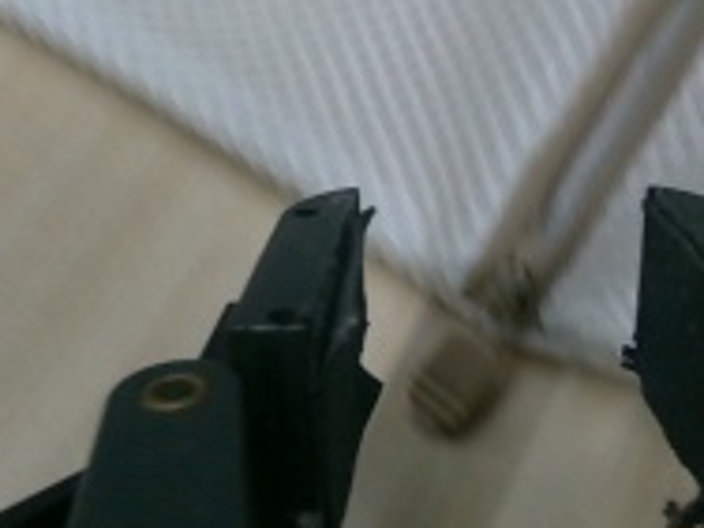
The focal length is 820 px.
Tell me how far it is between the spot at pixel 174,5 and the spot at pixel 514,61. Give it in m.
The distance from the spot at pixel 174,5 to the spot at pixel 514,61 is 0.068 metres.

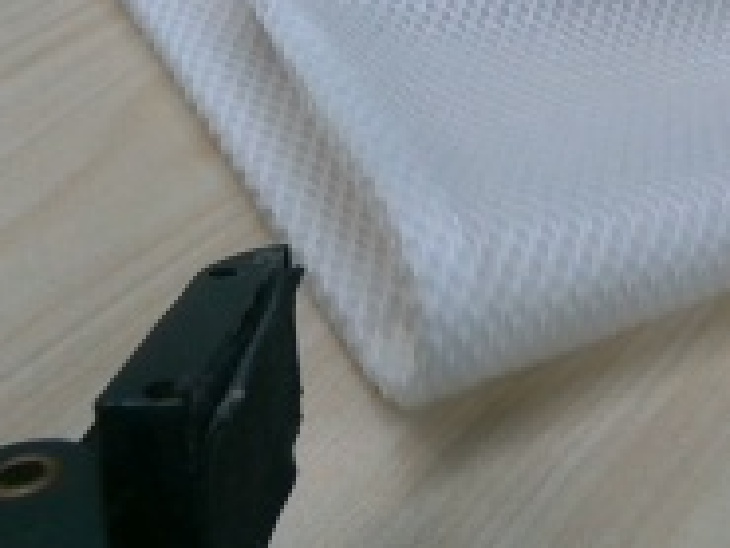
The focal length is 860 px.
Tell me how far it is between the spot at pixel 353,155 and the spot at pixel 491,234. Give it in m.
The distance from the spot at pixel 353,155 to the spot at pixel 491,234 is 0.036 metres.

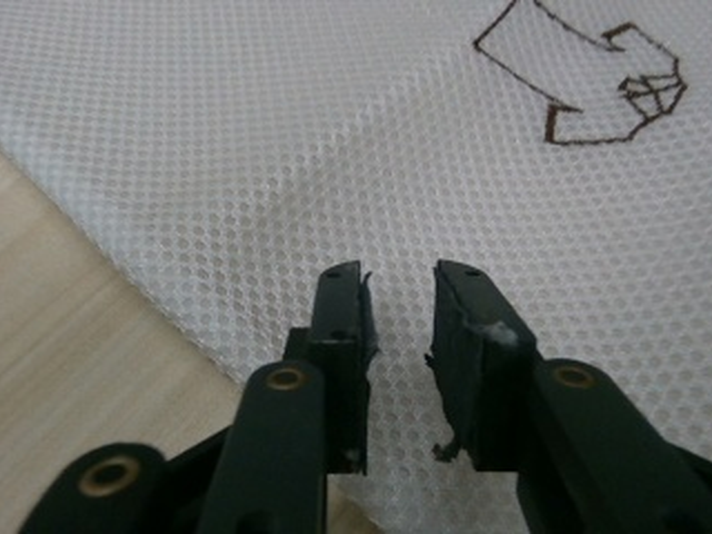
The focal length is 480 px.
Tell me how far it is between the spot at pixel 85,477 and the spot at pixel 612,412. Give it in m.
The distance from the spot at pixel 85,477 to the spot at pixel 612,412 is 0.064 metres.

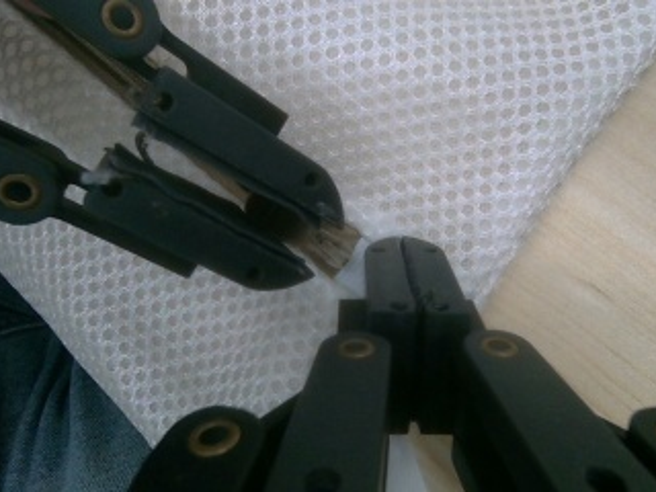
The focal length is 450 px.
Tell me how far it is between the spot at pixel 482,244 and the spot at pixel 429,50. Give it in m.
The distance from the spot at pixel 482,244 to the spot at pixel 429,50 is 0.050 metres.

